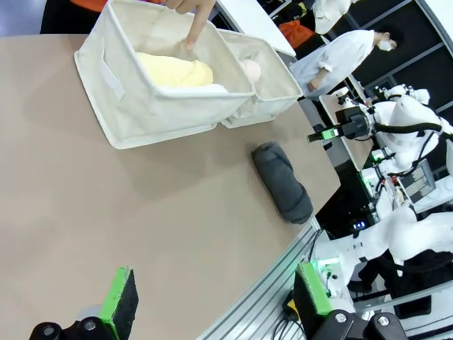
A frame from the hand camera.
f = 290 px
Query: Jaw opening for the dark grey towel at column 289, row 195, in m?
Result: 0.068 metres
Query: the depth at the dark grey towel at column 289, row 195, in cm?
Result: 64.7 centimetres
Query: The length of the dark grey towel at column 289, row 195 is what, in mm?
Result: 214 millimetres
